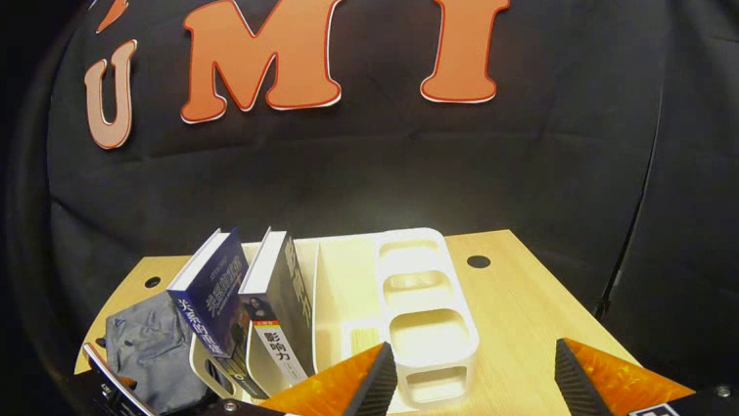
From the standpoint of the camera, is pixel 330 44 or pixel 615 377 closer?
pixel 615 377

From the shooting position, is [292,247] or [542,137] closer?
[292,247]

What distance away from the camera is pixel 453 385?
330 mm

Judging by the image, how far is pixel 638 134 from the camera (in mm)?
562

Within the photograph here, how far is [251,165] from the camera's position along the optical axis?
0.66 metres

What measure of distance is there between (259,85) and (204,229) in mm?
429

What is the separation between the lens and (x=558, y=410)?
26.2 centimetres

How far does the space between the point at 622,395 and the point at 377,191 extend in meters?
0.65

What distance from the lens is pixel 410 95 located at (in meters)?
0.58

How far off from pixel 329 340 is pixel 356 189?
36.4cm

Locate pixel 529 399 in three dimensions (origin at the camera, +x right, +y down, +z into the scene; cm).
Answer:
(18.5, 28.7, 29.5)

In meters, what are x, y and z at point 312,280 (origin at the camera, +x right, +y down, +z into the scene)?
(-0.094, 0.125, 0.477)

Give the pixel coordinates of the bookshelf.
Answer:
(422, 328)

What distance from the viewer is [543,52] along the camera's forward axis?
1.711ft

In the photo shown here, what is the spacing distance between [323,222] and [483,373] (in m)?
0.51

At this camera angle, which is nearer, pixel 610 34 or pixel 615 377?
pixel 615 377

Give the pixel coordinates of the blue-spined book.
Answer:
[211,302]

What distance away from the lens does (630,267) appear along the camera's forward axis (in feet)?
2.20

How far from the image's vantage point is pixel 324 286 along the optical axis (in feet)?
1.60
